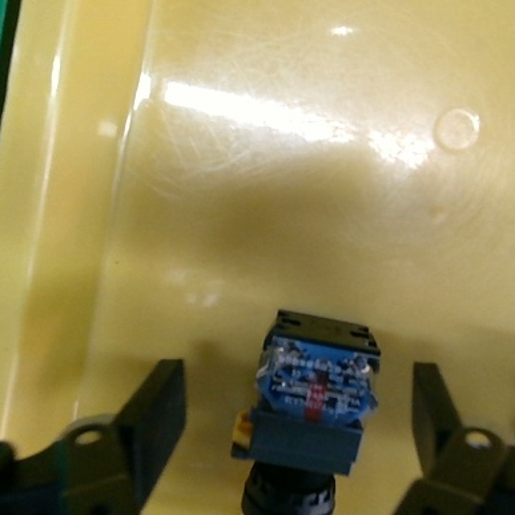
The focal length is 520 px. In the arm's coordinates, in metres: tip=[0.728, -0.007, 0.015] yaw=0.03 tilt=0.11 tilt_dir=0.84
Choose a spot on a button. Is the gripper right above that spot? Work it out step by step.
Button: at (310, 389)
Spot straight below the gripper: (302, 385)
Error right in the picture ≈ 0.002 m
Error up in the picture ≈ 0.003 m
Picture right, in the arm's axes = (cos(yaw), sin(yaw)) = (cos(0.03), sin(0.03)) = (1.000, 0.030)
Picture up, in the arm's axes = (-sin(yaw), cos(yaw)) = (-0.030, 1.000)
Move = error right * picture right + error up * picture up = 0.002 * (1.000, 0.030) + 0.003 * (-0.030, 1.000) = (0.002, 0.003) m
Goal = tip + move = (0.728, -0.007) + (0.002, 0.003) = (0.730, -0.004) m
Distance to move = sqrt(0.002^2 + 0.003^2) = 0.004 m
Lined up (within 0.02 m)? 0.004 < 0.02, so yes
